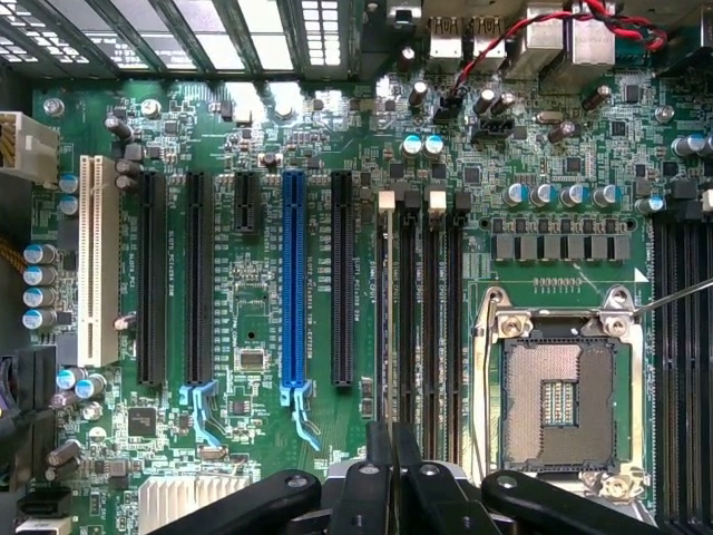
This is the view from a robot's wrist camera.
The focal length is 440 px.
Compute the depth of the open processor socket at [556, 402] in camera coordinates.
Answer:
~19.2 cm.
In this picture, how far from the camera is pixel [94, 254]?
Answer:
~17.7 cm.
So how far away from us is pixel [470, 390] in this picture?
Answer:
~19.2 cm.
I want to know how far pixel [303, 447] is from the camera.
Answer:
~19.1 cm.
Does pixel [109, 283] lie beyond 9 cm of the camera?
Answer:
Yes.
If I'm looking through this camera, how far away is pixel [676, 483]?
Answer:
~19.3 cm.
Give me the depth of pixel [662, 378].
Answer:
~19.2 cm.
